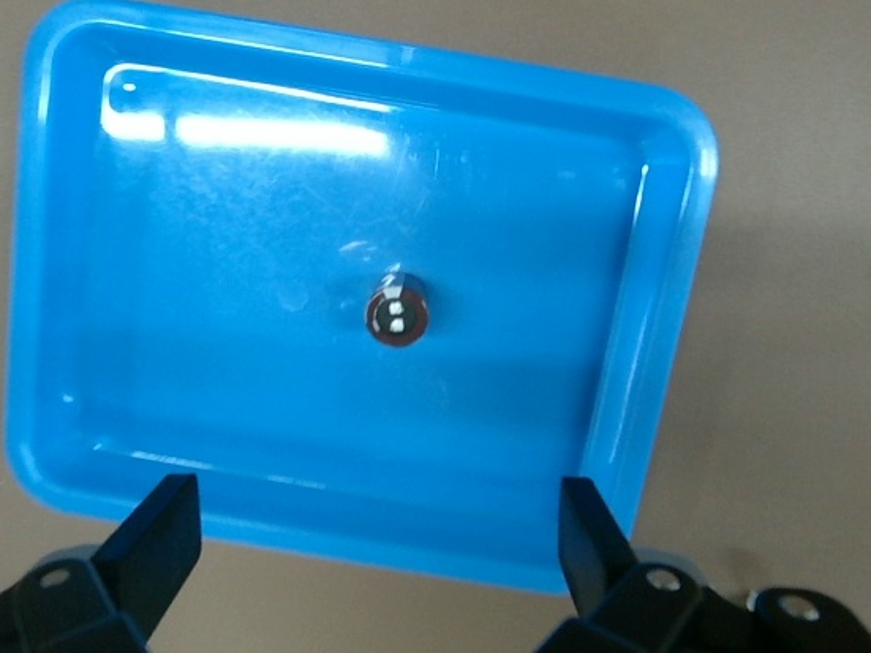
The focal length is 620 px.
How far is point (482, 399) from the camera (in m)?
0.337
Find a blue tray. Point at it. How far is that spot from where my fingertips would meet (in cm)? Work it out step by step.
Where the fingertips would meet: at (379, 512), depth ~ 16.4 cm
Blue tray: at (228, 174), depth ~ 32.0 cm
Ahead = object depth - fingertip depth = 32.0 - 16.4 = 15.6 cm
Right of the fingertips ~ -8.9 cm
Down from the fingertips ~ -11.7 cm
Straight-line distance = sqrt(ahead**2 + right**2 + down**2) = sqrt(15.6**2 + (-8.9)**2 + (-11.7)**2) = 21.4 cm
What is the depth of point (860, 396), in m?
0.333
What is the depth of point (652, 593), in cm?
10.1
